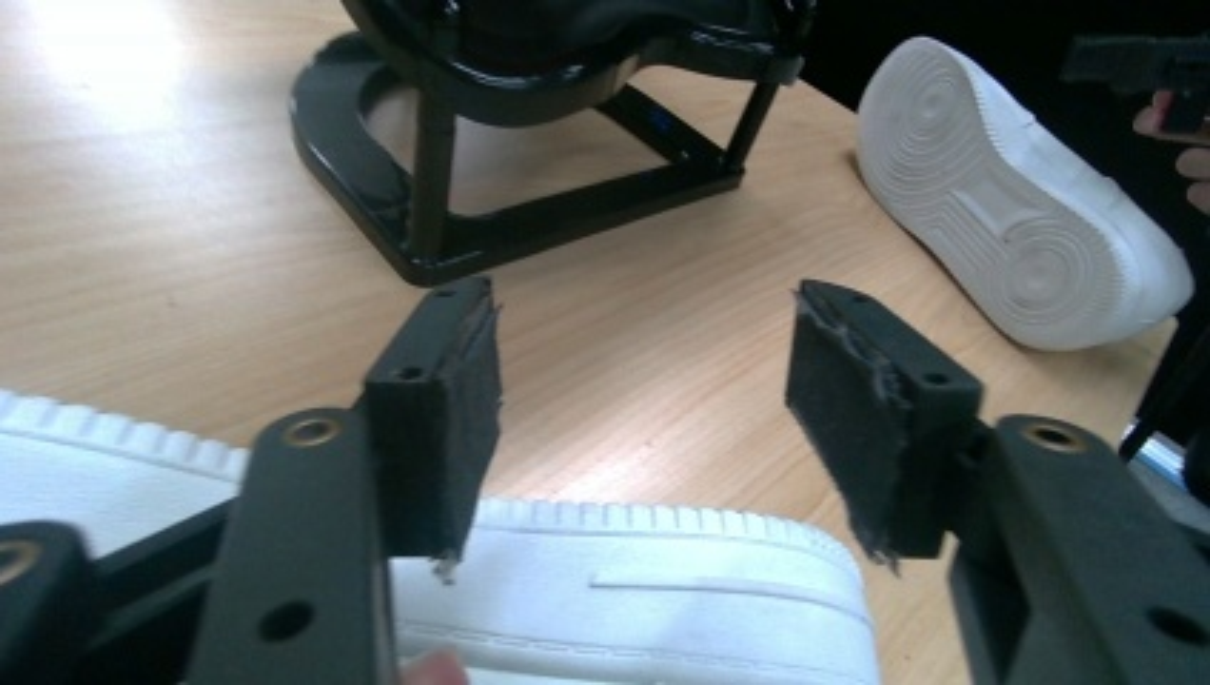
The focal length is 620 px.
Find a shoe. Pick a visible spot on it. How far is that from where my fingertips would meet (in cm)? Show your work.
Where the fingertips would meet: pixel (660, 353), depth ≈ 11.2 cm
Shoe: pixel (1065, 264), depth ≈ 36.9 cm
Forward = object depth - fingertip depth = 36.9 - 11.2 = 25.7 cm
Right of the fingertips ≈ 26.7 cm
Down from the fingertips ≈ -4.9 cm
Straight-line distance = sqrt(forward^2 + right^2 + down^2) = sqrt(25.7^2 + 26.7^2 + (-4.9)^2) = 37.4 cm
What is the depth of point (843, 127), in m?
0.59
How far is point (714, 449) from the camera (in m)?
0.27
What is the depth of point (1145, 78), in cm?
33.8
